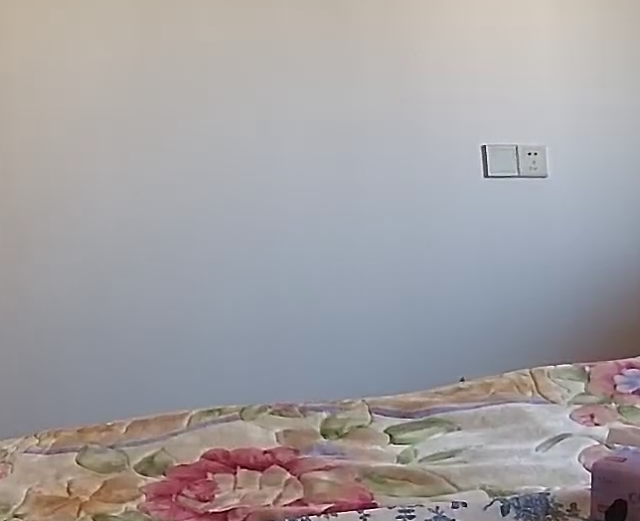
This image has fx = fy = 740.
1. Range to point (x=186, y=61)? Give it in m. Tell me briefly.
The distance between the lens and point (x=186, y=61) is 1.80 m.
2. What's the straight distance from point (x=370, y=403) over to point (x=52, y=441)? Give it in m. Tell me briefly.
The vector from point (x=370, y=403) to point (x=52, y=441) has a length of 0.48 m.
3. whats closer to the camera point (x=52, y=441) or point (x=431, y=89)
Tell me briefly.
From the camera's viewpoint, the closer of point (x=52, y=441) and point (x=431, y=89) is point (x=52, y=441).
